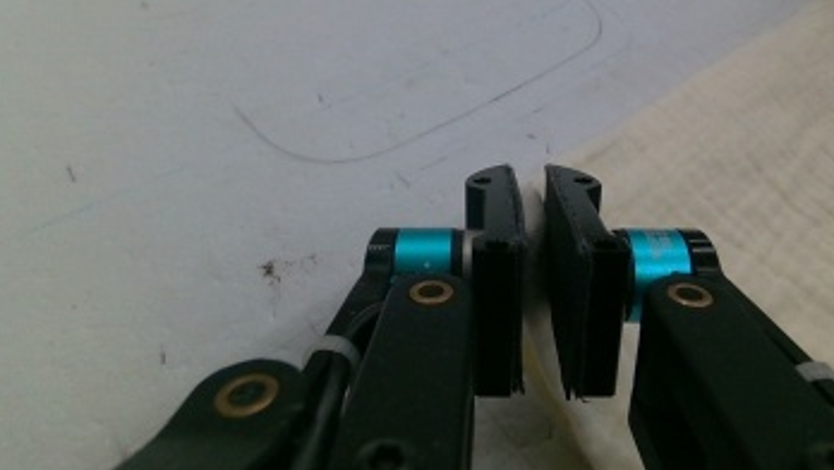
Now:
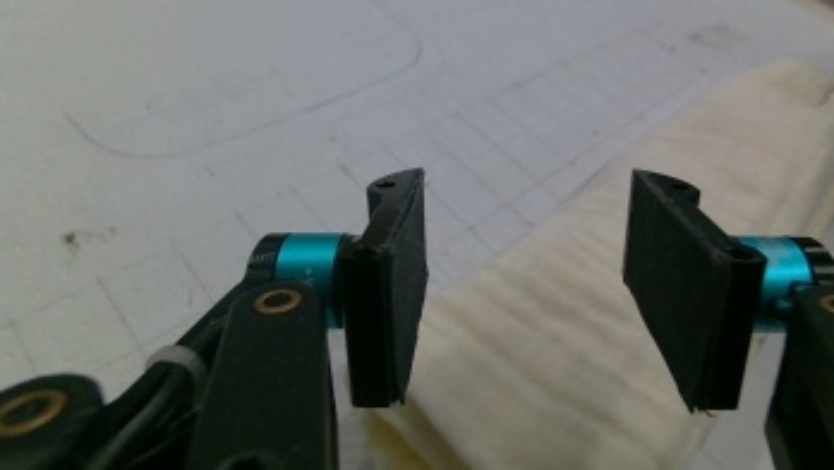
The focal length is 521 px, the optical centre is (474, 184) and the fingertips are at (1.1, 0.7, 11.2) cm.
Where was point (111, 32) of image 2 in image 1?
[264, 7]
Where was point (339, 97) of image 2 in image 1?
[525, 82]
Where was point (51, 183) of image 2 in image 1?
[237, 198]
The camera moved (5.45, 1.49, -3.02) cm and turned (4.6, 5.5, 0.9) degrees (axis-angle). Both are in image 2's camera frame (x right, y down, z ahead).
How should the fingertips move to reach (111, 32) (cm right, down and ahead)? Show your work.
Match in image 1: (264, 7)
Lens distortion: small
With the camera's turn undone = (264, 7) rotated by (-4.6, -5.5, -0.9) degrees = (207, 50)
Shift in x = 207 - 111 = 96 px
Pixels from centre = 207 - 474 = -267 px
Depth = (focal length * move right - pixels from centre * move ahead) / shift = (521 * 5.45 - (-267) * (-3.02)) / 96 = (2839.45 - 806.34) / 96 = 2033.11 / 96 = 21.2 cm
Right of the camera ≈ -15.0 cm
Down from the camera ≈ -6.3 cm
Offset = (right, down, depth) - fingertips = (-15.0, -6.3, 21.2) - (1.1, 0.7, 11.2) = (-16.1, -7.0, 10.0) cm
If I closed now, would that point be between the fingertips? no
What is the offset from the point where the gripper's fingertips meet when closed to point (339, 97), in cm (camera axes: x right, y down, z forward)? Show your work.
Match in image 1: (525, 82)
Lens distortion: small
With the camera's turn undone = (525, 82) rotated by (-4.6, -5.5, -0.9) degrees = (473, 125)
Shift in x = 473 - 339 = 134 px
Pixels from centre = 473 - 474 = -1 px
Depth = (focal length * move right - pixels from centre * move ahead) / shift = (521 * 5.45 - (-1) * (-3.02)) / 134 = (2839.45 - 3.02) / 134 = 2836.43 / 134 = 21.2 cm
Right of the camera = (x - centre x) * depth / focal length = (339 - 474) * 21.2 / 521 = -5.5 cm
Down from the camera = (y - centre y) * depth / focal length = (97 - 184) * 21.2 / 521 = -3.5 cm
Offset = (right, down, depth) - fingertips = (-5.5, -3.5, 21.2) - (1.1, 0.7, 11.2) = (-6.6, -4.2, 10.0) cm
If I closed now, would that point be between the fingertips? no
